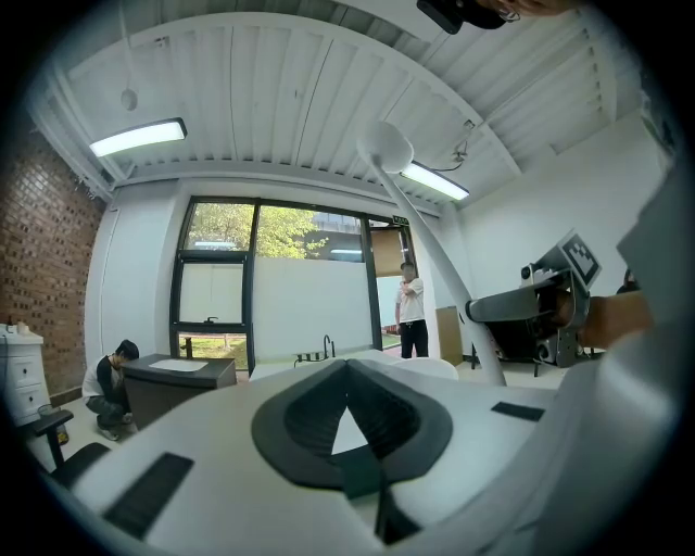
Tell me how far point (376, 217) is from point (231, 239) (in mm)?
2639

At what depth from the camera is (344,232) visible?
9.572 ft

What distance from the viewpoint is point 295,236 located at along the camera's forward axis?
8.306 feet

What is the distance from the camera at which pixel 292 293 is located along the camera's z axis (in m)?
2.312

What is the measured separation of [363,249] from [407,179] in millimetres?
1561

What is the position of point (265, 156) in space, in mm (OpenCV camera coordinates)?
(-1239, -1723, 1948)

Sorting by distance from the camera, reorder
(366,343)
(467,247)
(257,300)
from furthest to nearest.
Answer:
(467,247) > (366,343) > (257,300)

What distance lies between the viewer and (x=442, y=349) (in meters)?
2.775

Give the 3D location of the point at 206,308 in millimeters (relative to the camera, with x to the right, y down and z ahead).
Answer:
(-1917, 466, 1766)

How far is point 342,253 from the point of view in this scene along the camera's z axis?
2.801 meters

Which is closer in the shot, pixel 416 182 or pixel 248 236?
pixel 248 236

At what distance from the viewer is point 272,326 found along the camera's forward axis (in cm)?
208.9

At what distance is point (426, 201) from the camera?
3.357m

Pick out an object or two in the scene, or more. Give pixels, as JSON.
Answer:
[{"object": "brush", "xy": [383, 144]}]

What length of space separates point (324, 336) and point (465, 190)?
3.309m

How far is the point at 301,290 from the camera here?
7.796 feet

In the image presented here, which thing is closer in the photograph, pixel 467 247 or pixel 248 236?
pixel 248 236

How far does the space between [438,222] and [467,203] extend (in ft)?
2.672
